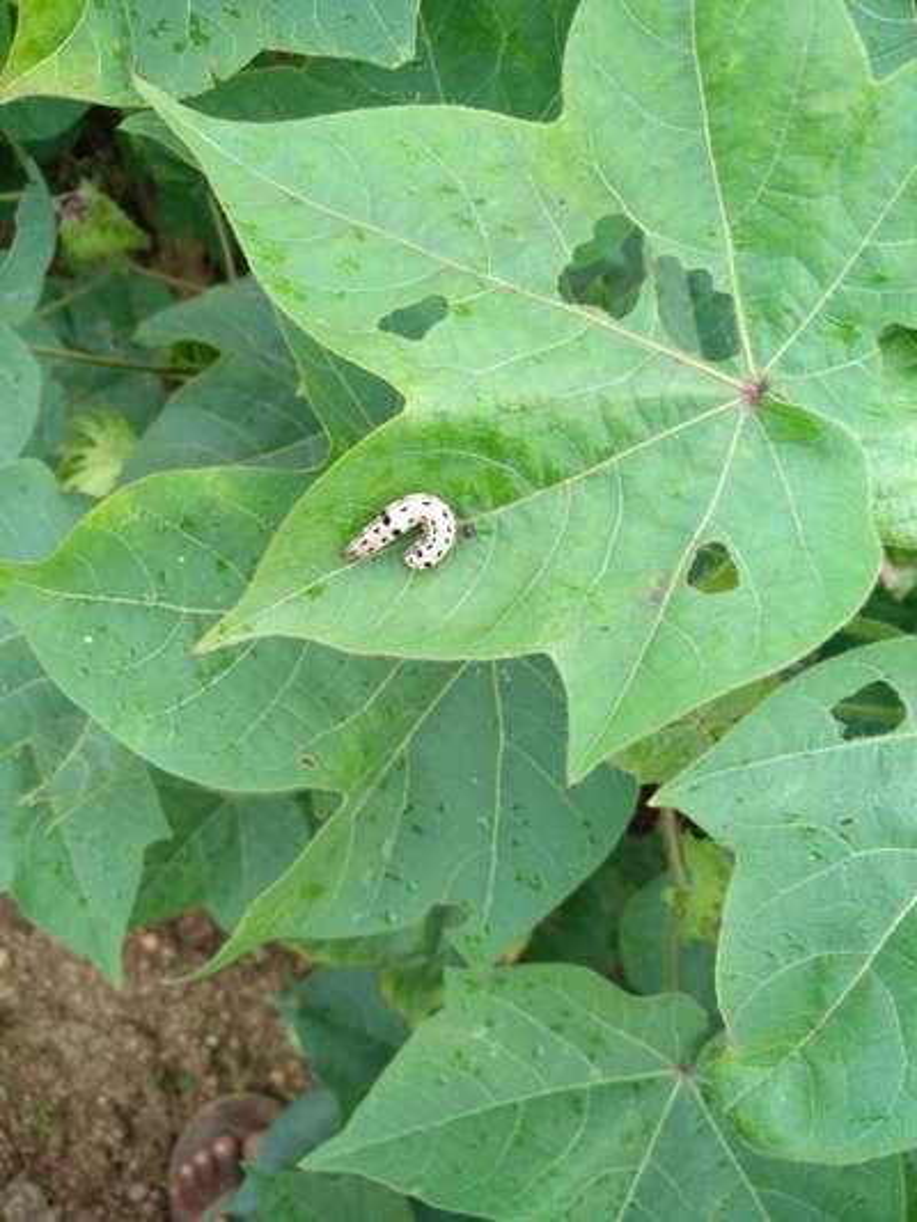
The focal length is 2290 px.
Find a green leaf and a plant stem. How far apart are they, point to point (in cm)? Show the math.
Green leaf: at (576, 1113), depth ~ 45.9 cm
Plant stem: at (677, 897), depth ~ 49.7 cm
Offset across the image ~ 4.5 cm
Depth offset = 49.7 - 45.9 = 3.8 cm
Distance = sqrt(offset across the image**2 + depth offset**2) = sqrt(4.5**2 + 3.8**2) = 5.9 cm
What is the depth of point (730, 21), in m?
0.380
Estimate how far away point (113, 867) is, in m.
0.464
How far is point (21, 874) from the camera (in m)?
0.463
